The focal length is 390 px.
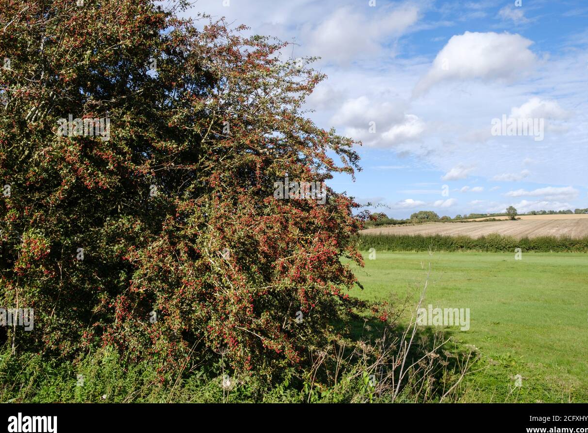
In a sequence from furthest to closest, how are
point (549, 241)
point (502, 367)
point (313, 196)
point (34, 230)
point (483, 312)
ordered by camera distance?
point (549, 241), point (483, 312), point (502, 367), point (313, 196), point (34, 230)

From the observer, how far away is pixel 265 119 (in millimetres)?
9051

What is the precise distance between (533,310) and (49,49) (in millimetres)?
21262

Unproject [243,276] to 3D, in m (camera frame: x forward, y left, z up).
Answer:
(6.41, 0.82, -0.98)

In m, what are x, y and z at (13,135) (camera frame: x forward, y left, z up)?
(6.64, 4.69, 1.35)

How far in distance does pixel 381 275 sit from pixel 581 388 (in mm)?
20204

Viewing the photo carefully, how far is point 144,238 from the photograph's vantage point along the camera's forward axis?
22.9 feet

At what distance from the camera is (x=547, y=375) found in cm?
1079

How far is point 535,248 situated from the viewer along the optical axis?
5199 centimetres

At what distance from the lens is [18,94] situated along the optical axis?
6823 millimetres

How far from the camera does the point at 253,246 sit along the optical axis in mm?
7054

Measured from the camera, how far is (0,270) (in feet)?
22.6

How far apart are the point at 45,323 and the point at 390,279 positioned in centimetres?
2350

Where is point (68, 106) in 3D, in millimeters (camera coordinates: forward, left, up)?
(7355, 4193, 2037)

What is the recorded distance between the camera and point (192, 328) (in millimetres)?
6971

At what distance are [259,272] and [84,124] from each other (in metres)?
3.93

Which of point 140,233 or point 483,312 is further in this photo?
point 483,312

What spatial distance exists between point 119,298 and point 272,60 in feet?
23.4

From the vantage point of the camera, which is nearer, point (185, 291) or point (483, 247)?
point (185, 291)

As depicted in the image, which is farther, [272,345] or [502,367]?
[502,367]

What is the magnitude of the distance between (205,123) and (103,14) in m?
2.69

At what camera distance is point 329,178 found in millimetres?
9225

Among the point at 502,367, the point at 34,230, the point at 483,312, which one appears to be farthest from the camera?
the point at 483,312
